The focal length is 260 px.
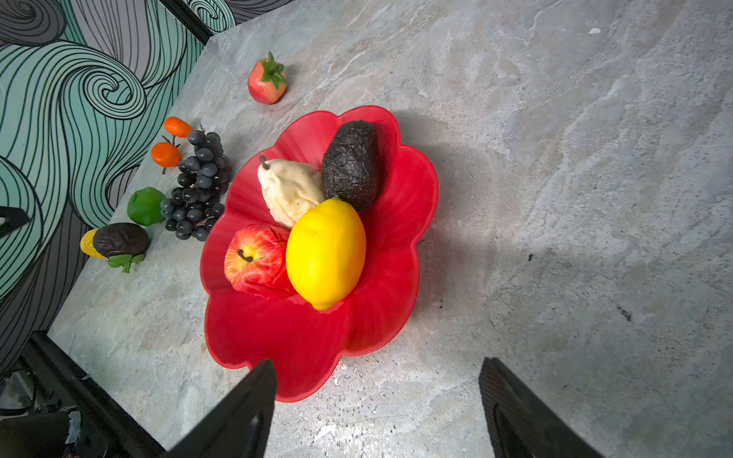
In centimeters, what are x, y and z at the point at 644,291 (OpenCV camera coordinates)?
(17.7, 4.0, 16.8)

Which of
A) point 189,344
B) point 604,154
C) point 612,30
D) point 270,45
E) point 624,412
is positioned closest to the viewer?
point 624,412

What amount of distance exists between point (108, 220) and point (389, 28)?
706 millimetres

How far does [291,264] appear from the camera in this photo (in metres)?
0.212

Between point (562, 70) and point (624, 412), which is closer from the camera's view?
point (624, 412)

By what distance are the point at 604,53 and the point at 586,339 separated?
243mm

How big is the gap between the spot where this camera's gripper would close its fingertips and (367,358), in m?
0.134

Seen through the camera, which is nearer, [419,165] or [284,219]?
[419,165]

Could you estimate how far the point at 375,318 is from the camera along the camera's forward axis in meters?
0.195

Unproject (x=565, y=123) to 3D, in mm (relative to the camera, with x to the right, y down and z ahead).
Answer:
(168, -83, 224)

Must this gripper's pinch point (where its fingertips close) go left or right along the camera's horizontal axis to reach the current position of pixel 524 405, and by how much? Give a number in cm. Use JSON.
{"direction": "right", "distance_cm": 4.0}

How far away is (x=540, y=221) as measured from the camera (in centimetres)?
20.4

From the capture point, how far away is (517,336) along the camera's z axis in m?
0.182

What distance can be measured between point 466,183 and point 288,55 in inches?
16.88

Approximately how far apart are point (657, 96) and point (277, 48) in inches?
22.11

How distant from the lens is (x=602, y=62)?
236mm

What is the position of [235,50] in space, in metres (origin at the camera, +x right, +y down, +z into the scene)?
(-0.317, -0.376, 0.588)

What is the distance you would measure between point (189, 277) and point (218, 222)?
0.423ft

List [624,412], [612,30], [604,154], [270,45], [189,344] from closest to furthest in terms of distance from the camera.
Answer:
1. [624,412]
2. [604,154]
3. [612,30]
4. [189,344]
5. [270,45]

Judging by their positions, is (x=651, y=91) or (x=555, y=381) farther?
(x=651, y=91)

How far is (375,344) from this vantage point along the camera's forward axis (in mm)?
167

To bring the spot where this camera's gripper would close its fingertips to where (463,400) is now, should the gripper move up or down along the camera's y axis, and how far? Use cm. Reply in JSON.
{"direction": "down", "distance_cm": 6.4}

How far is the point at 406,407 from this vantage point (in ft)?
0.635

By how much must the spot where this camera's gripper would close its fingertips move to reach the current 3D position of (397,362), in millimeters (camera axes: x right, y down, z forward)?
(19, 52, 112)

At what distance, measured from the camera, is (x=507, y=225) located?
0.212m

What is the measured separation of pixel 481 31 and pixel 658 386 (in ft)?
1.140

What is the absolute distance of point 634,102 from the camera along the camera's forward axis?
0.212 meters
